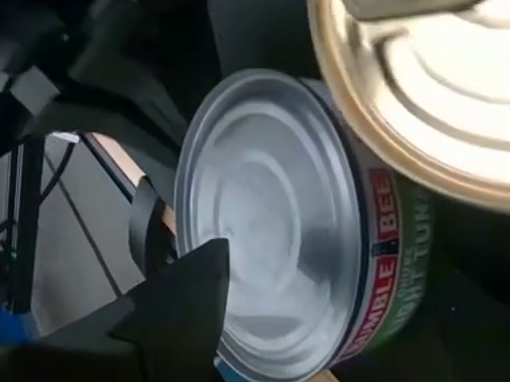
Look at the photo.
The can at [286, 188] lies ahead of the gripper tips, along the gripper axis, by 0.5 centimeters.
Lining up the fingers on the can at [286, 188] means moving them 1.1 centimeters to the left and 1.6 centimeters up.
